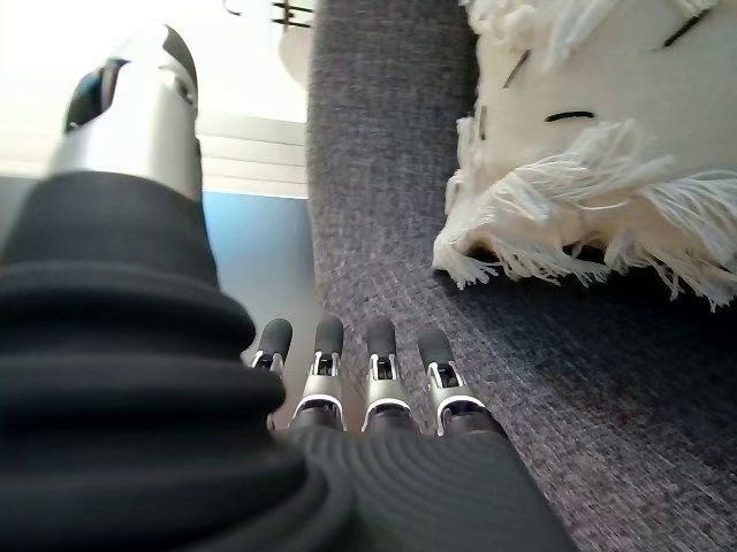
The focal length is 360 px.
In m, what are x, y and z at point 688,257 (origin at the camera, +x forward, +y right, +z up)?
(0.200, 0.190, -0.002)

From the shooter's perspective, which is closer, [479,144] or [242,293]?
[479,144]

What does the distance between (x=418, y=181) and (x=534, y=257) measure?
0.673 feet

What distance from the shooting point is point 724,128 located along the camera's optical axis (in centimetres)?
15.9

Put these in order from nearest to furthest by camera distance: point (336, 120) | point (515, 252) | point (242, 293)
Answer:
point (515, 252), point (336, 120), point (242, 293)

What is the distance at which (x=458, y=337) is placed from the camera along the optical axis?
349mm

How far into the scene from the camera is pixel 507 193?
9.65 inches

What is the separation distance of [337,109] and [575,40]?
0.966 ft

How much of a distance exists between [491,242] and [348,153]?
0.231m

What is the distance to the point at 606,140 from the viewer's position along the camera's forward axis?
193mm

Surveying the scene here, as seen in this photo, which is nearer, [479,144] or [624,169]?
[624,169]

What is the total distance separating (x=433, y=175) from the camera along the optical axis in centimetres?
44.9

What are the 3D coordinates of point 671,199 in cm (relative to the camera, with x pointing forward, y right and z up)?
(18.0, 16.3, 2.6)

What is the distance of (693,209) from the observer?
17.4cm

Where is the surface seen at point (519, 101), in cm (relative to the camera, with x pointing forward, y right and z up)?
(23.4, 11.5, 9.8)

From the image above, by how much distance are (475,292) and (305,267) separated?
1.404 ft

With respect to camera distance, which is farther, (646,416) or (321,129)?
(321,129)

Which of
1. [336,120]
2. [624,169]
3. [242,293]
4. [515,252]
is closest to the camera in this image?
[624,169]

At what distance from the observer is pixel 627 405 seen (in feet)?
0.884

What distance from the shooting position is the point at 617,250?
231 mm

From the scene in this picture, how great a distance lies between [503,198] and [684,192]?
9.1cm

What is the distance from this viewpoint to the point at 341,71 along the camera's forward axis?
444 millimetres

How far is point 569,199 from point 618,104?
0.054 metres
